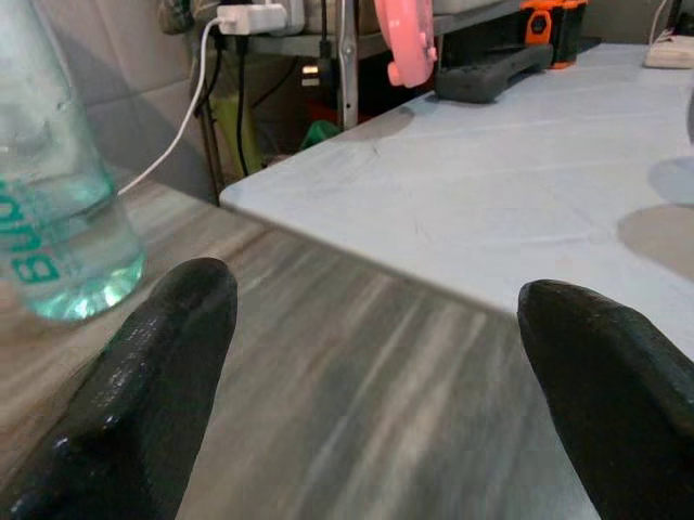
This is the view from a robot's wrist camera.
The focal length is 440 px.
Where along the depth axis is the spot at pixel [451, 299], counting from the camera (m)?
0.245 m.
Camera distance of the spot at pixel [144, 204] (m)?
0.365 m.
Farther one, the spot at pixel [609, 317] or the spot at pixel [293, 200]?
The spot at pixel [293, 200].
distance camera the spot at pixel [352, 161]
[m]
0.416 m.
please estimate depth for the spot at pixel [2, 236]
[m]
0.214 m.
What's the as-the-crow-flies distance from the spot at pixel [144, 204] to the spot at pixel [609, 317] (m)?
0.367 m.
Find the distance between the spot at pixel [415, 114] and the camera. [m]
0.519 m.
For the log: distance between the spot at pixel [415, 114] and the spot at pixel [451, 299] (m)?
0.336 m.
